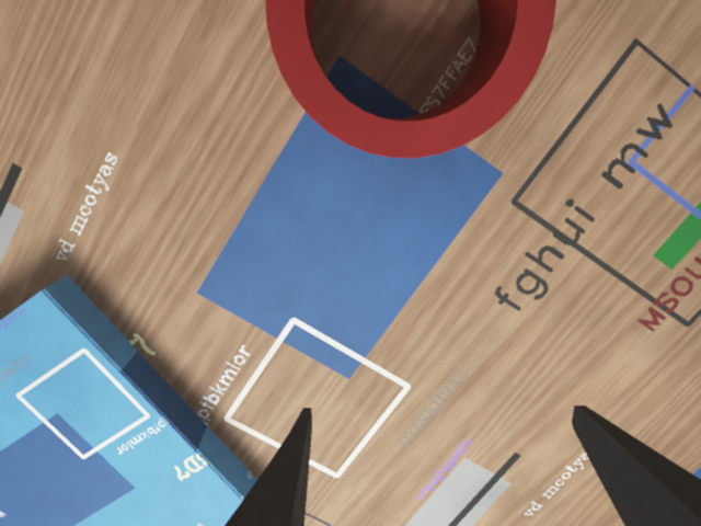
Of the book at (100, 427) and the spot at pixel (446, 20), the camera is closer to the spot at pixel (446, 20).
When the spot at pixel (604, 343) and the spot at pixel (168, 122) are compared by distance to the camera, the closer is the spot at pixel (168, 122).
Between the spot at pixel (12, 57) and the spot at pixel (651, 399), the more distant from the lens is the spot at pixel (651, 399).
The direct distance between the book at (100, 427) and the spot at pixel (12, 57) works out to 18.5 cm.
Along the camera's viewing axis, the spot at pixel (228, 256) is 24.5 cm out.
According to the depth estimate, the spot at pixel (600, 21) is 21.4 cm from the camera.
